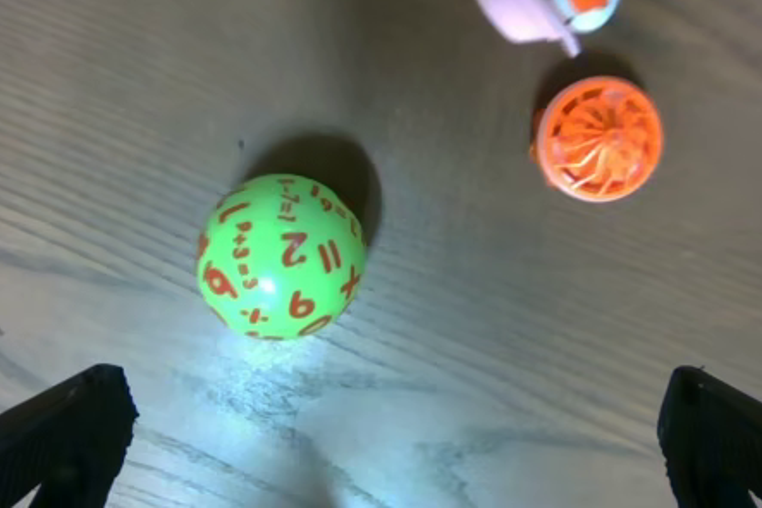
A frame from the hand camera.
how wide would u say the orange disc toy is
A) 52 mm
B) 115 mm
A)

